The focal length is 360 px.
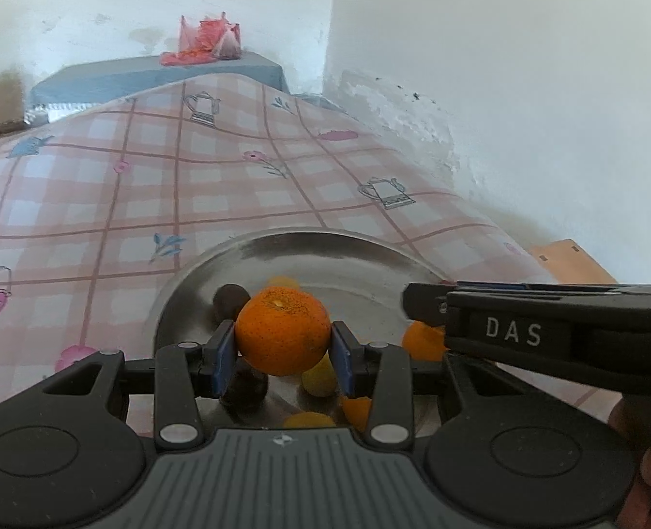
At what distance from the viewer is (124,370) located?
0.283 ft

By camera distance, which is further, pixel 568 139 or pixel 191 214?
pixel 568 139

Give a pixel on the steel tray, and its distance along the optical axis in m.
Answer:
(306, 246), 0.263 m

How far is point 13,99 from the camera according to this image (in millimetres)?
1504

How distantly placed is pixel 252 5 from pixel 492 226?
2280 mm

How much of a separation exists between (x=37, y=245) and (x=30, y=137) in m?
0.182

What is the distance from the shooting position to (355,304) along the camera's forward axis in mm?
250

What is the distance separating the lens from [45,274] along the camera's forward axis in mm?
215

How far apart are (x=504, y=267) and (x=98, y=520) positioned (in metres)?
0.314

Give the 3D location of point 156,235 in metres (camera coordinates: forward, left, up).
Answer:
(0.275, 0.140, 0.023)

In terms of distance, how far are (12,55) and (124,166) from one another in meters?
2.348

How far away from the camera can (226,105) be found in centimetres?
45.1

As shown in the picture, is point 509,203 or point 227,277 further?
point 509,203

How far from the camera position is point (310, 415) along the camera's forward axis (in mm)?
157

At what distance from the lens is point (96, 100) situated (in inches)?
50.44

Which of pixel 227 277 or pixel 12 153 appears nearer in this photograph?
pixel 227 277

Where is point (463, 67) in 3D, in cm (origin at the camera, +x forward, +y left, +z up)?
(117.7, -56.2, 75.0)

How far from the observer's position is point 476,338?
9.8 centimetres
